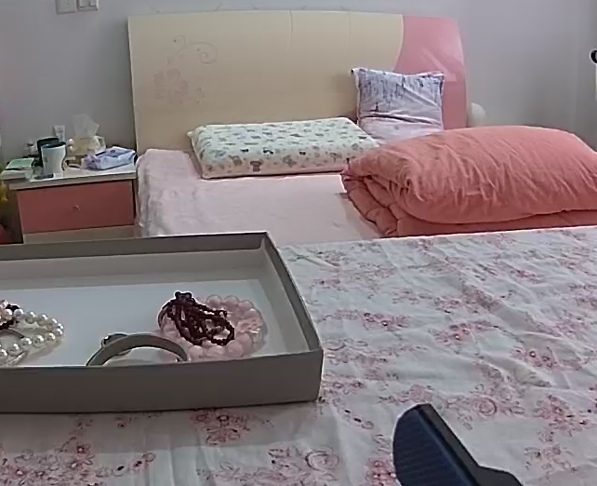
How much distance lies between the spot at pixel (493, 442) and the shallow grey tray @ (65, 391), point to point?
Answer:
Approximately 0.25 metres
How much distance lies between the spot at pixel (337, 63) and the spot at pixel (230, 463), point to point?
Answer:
Approximately 2.27 metres
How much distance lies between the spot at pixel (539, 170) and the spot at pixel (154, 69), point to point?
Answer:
Approximately 1.52 metres
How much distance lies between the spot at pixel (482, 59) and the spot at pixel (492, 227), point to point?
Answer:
Approximately 1.60 metres
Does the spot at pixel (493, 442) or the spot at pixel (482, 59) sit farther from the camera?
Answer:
The spot at pixel (482, 59)
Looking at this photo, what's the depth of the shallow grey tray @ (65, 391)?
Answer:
Approximately 0.30 metres
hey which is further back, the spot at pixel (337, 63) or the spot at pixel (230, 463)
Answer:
The spot at pixel (337, 63)
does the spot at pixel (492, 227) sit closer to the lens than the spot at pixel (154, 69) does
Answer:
Yes
